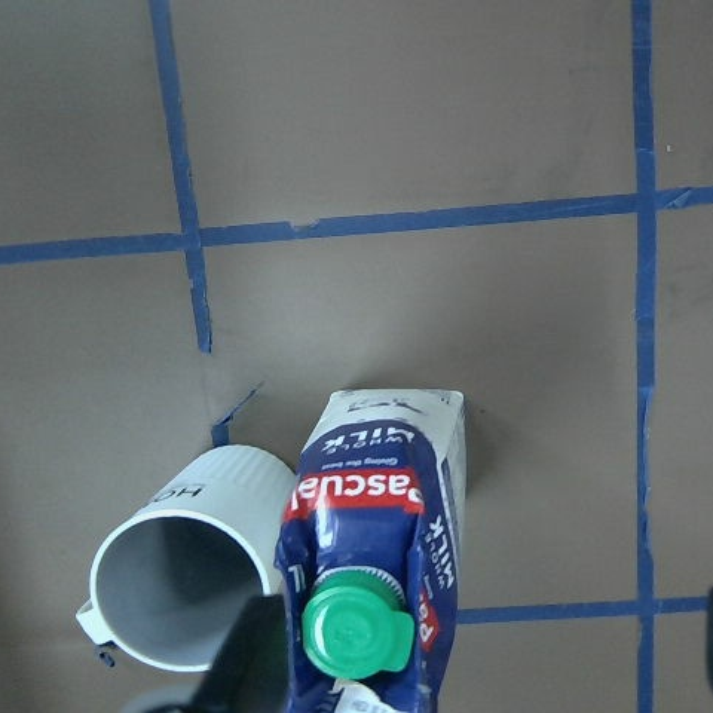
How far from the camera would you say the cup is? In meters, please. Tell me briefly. The depth is 0.376 metres.
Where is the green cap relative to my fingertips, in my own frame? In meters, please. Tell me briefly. Head 0.037 metres left, 0.030 metres down and 0.043 metres forward.
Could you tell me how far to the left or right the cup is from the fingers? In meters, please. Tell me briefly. It comes to 0.157 metres left.
